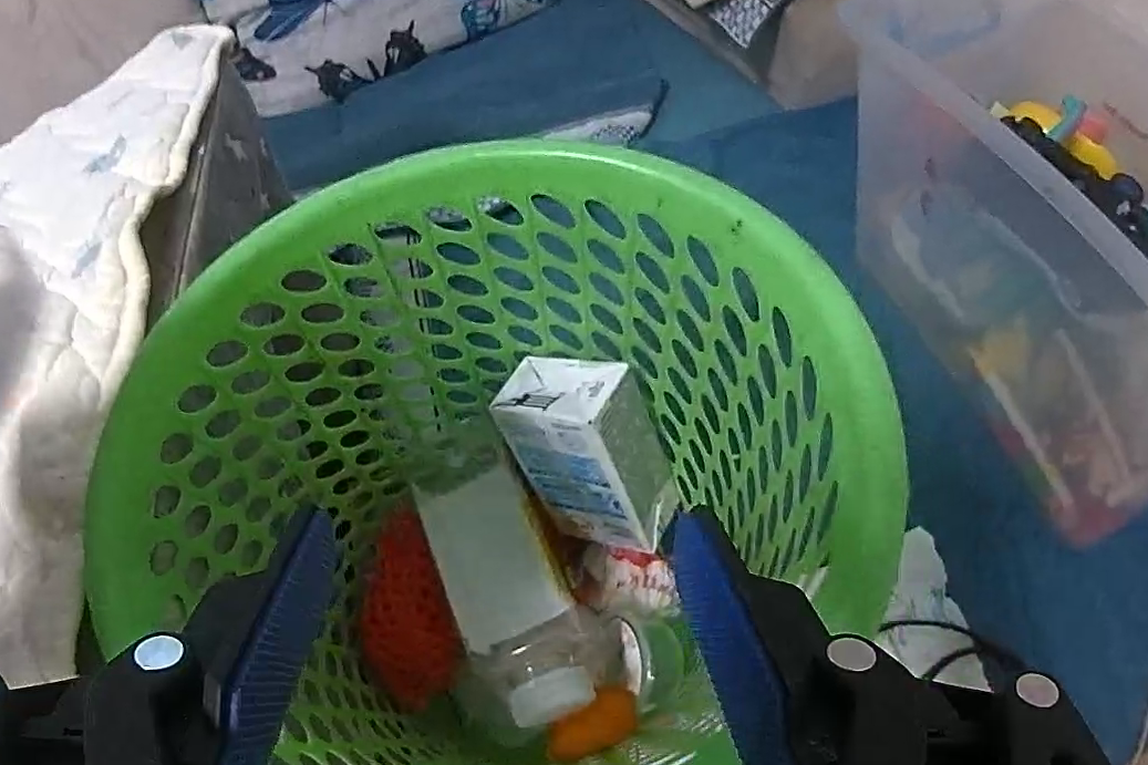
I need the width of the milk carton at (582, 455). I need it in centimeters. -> 7.3 centimeters
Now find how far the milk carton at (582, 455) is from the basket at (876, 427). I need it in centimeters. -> 16.7 centimeters
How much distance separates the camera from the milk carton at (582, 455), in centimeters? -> 32.4 centimeters
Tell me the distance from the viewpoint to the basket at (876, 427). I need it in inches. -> 6.9 inches
